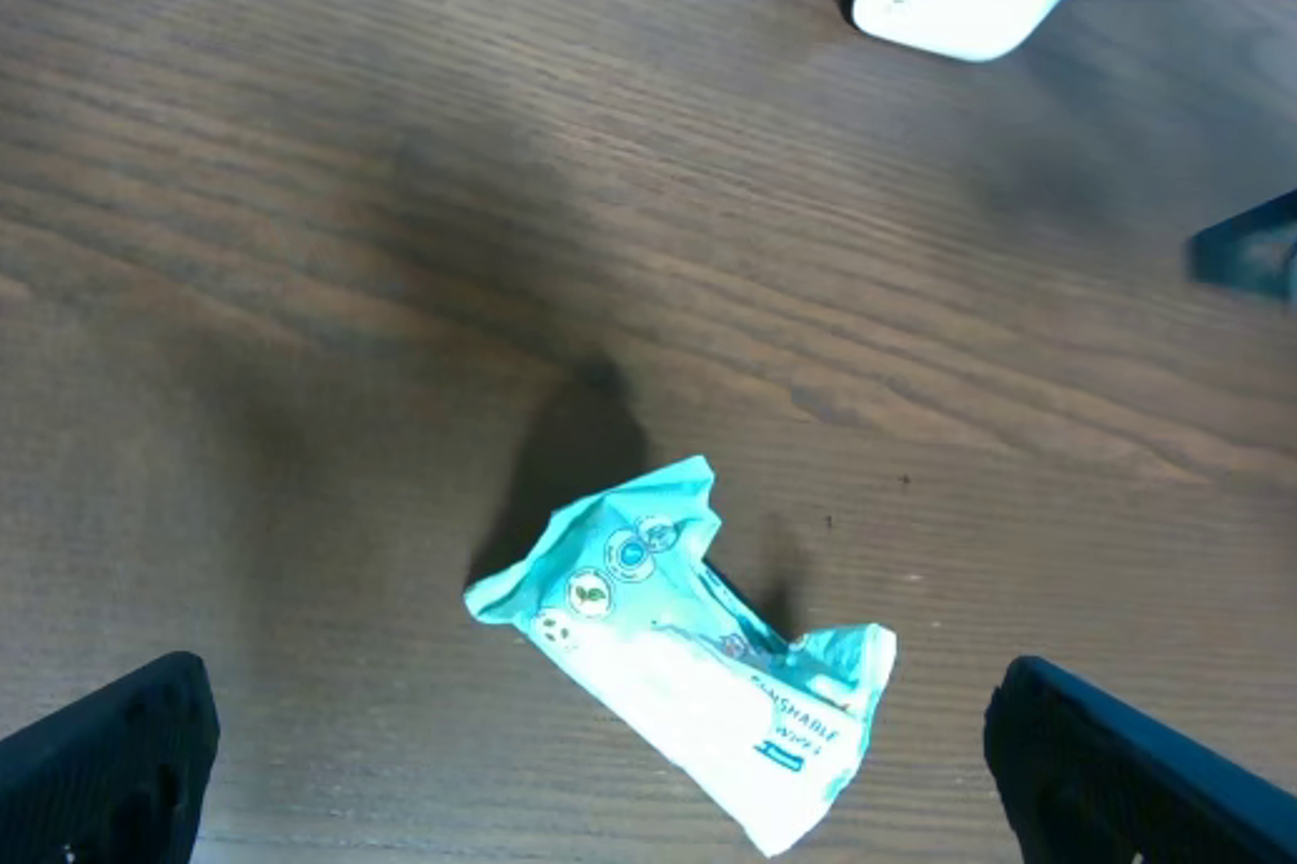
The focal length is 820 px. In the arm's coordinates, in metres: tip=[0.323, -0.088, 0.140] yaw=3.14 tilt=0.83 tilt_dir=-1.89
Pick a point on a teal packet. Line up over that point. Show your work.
Teal packet: pixel (749, 702)
Where the gripper would land: (420, 692)
Error right in the picture ≈ 0.078 m
Error up in the picture ≈ -0.001 m
Picture right, in the arm's axes = (cos(yaw), sin(yaw)) = (cos(3.14), sin(3.14)) = (-1.000, 0.002)
Picture up, in the arm's axes = (-sin(yaw), cos(yaw)) = (-0.002, -1.000)
Move = error right · picture right + error up · picture up = 0.078 · (-1.000, 0.002) + (-0.001) · (-0.002, -1.000) = (-0.078, 0.001) m
Target = tip + move = (0.323, -0.088) + (-0.078, 0.001) = (0.245, -0.087) m
Distance to move = √((-0.078)² + 0.001²) = 0.078 m
Lined up to begin with (within 0.02 m)? 0.078 ≥ 0.02, so no
